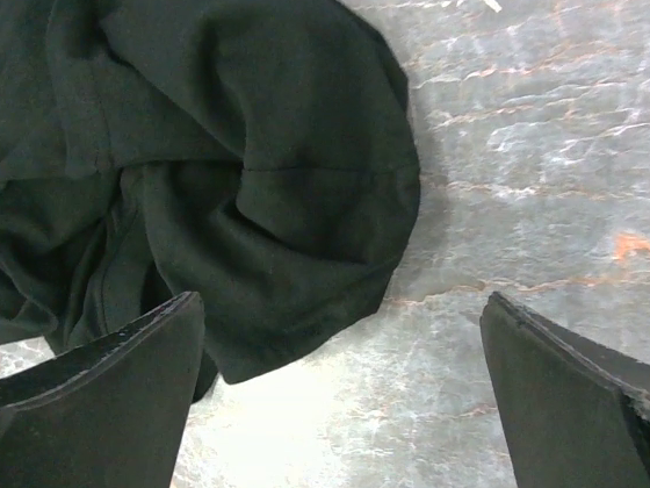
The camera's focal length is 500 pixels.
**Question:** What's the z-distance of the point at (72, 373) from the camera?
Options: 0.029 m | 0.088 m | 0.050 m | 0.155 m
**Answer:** 0.088 m

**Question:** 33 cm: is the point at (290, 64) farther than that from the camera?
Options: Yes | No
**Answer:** No

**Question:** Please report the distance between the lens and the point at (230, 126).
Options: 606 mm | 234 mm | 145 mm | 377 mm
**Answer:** 234 mm

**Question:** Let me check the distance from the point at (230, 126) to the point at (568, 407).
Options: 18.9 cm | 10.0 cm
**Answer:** 18.9 cm

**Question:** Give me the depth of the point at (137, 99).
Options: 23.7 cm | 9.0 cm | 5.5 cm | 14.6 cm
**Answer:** 23.7 cm

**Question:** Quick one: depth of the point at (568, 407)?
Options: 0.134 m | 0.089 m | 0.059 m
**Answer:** 0.089 m

